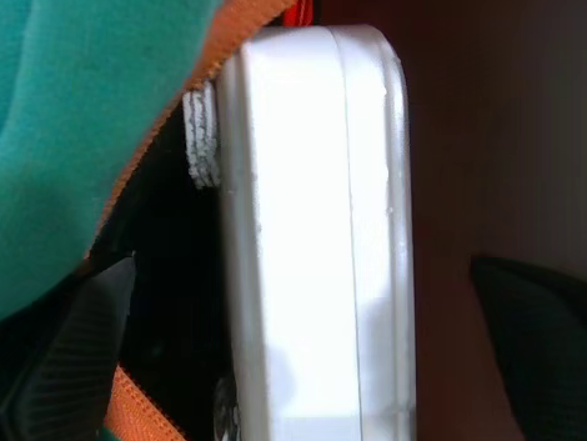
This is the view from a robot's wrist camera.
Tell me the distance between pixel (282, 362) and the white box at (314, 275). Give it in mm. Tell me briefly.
Measured in 3D, the distance from pixel (282, 362) to the white box at (314, 275) is 15 mm.

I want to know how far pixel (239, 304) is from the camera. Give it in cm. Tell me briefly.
From the lens, pixel (239, 304) is about 7.9 cm away.

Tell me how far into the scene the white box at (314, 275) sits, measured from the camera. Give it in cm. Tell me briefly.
The white box at (314, 275) has a depth from the camera of 7.6 cm.

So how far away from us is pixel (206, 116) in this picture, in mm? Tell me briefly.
Pixel (206, 116) lies at roughly 79 mm from the camera.

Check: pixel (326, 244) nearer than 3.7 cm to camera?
No.

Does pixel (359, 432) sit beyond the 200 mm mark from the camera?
No.

